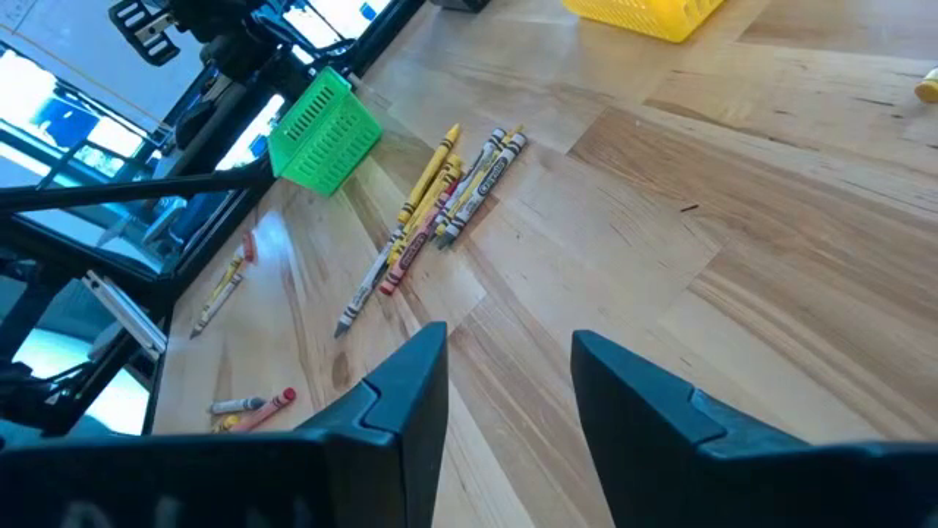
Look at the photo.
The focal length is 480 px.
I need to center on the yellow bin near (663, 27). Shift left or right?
It's right for the yellow bin near (663, 27).
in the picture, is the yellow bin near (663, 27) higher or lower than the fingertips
In the picture, the yellow bin near (663, 27) appears higher than the fingertips.
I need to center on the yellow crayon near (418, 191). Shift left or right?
It's left for the yellow crayon near (418, 191).
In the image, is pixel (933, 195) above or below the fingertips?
In the image, pixel (933, 195) is above the fingertips.
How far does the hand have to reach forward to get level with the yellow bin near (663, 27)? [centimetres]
Close to 19.0 cm.
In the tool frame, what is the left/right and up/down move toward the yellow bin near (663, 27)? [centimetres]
You'd move 9.0 cm to the right and 8.6 cm up.
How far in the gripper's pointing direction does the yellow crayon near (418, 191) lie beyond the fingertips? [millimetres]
Roughly 260 mm.
